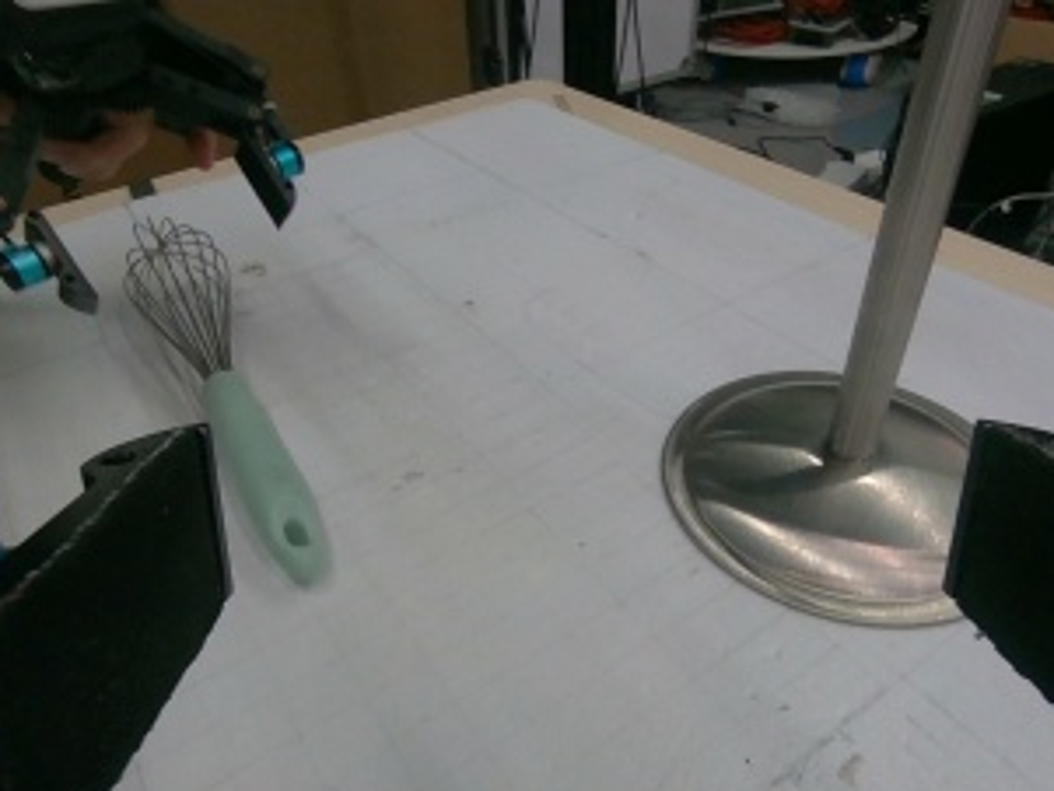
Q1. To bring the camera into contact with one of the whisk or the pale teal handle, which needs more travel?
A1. the whisk

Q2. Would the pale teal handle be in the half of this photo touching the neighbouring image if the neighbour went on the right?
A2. no

